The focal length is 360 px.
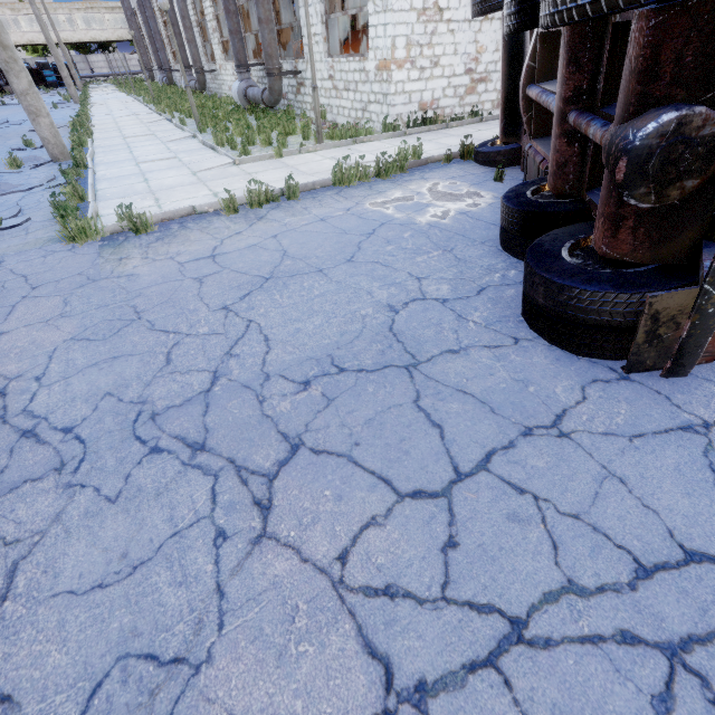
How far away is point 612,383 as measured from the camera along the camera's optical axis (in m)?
2.61

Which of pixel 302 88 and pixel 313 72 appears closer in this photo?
pixel 313 72

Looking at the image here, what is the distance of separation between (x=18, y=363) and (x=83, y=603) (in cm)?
248

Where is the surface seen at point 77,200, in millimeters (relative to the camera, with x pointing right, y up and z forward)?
(-5324, 2986, 6801)

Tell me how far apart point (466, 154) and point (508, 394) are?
22.9 ft

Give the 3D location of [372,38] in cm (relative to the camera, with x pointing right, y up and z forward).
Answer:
(41, 874, 980)

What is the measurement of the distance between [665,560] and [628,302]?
1557 millimetres

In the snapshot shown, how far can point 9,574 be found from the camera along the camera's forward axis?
1828 mm

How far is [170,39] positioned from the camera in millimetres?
32656

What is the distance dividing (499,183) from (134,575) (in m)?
7.24

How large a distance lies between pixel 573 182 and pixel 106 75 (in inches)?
3388

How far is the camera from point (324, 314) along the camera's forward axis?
138 inches

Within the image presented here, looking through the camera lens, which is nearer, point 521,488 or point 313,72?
point 521,488

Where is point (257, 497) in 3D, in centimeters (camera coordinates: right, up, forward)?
(-58, -82, 208)

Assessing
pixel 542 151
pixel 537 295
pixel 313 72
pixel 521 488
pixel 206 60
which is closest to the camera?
pixel 521 488

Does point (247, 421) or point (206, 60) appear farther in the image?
point (206, 60)

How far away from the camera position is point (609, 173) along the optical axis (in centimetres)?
237

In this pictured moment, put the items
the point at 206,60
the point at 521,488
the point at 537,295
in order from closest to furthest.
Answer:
1. the point at 521,488
2. the point at 537,295
3. the point at 206,60

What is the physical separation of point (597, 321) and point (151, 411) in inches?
131

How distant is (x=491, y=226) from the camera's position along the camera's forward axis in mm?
4953

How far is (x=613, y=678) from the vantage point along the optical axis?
1419 millimetres

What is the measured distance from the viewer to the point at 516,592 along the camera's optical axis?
1.66 m

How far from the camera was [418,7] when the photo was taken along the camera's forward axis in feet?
30.0
